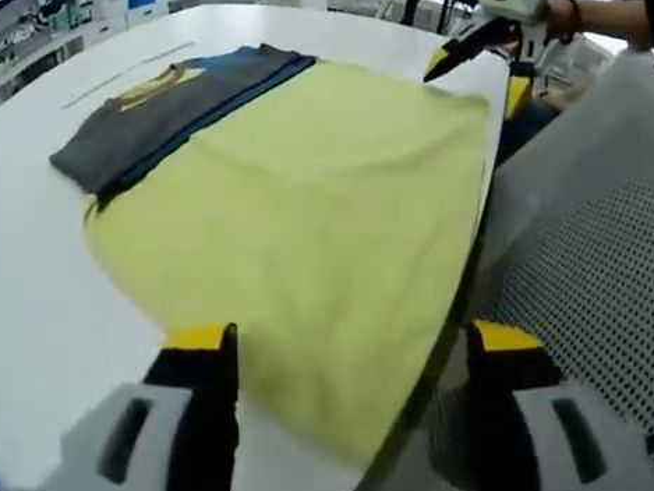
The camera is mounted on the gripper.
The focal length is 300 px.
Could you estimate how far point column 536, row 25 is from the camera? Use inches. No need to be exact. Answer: 8 inches
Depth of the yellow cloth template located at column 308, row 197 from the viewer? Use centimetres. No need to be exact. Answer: 20 centimetres
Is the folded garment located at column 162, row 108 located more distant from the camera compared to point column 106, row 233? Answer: yes
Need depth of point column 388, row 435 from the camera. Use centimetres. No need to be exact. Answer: 11 centimetres
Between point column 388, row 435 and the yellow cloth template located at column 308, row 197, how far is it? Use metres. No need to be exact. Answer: 0.15 metres
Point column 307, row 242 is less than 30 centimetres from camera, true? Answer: yes
